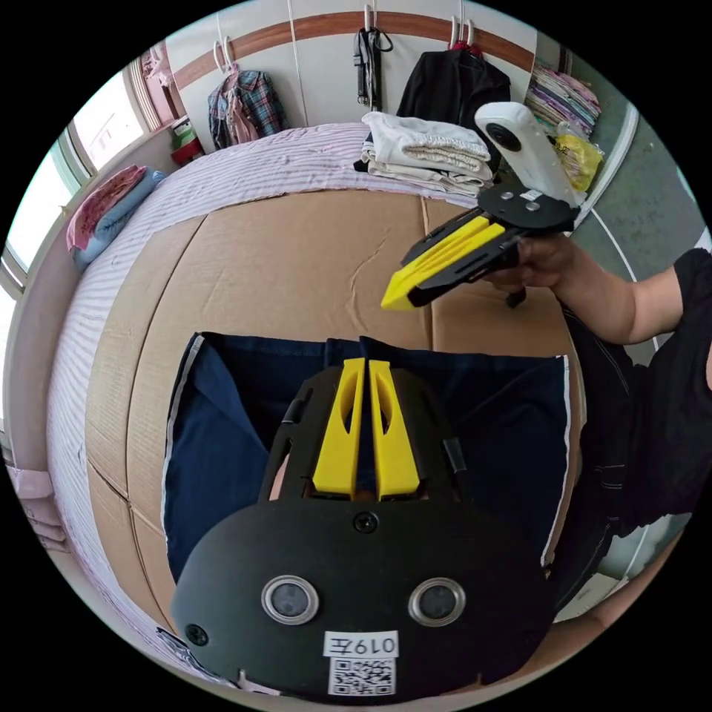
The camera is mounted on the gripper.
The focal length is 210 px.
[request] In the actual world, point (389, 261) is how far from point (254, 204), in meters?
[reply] 0.523
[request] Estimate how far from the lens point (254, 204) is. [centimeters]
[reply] 52.3
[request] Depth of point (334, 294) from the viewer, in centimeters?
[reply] 39.5
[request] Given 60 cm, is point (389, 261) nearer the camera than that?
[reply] yes
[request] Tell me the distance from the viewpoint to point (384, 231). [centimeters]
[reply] 44.4
